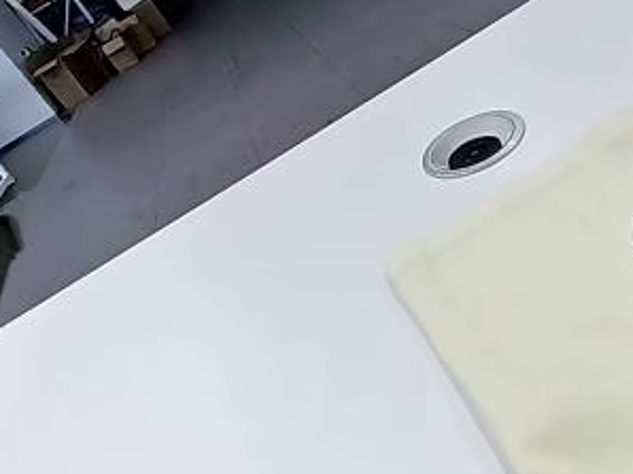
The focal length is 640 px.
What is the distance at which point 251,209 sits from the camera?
468mm

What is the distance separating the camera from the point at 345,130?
0.484 metres

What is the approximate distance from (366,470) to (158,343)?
0.192 metres

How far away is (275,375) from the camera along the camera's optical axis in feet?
1.043

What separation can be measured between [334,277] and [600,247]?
0.142 metres

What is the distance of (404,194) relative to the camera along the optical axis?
37.5 centimetres

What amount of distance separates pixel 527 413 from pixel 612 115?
7.12 inches

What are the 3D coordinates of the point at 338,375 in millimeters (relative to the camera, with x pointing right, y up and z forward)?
(10, -63, 294)

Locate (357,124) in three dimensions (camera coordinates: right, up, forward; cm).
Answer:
(3.1, 8.5, 48.0)

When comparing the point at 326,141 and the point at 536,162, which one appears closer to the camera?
the point at 536,162

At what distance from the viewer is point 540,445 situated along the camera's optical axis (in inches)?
8.41

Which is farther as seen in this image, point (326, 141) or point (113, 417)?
point (326, 141)

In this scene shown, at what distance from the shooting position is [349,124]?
486mm

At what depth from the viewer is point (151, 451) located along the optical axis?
0.323 m

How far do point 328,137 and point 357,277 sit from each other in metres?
0.179

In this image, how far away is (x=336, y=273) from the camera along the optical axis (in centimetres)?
35.4

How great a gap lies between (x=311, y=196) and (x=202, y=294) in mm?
95

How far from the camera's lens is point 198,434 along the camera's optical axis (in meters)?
0.315

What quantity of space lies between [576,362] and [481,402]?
39 mm

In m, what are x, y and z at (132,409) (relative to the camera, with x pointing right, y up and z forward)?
(-0.098, -0.092, 0.359)
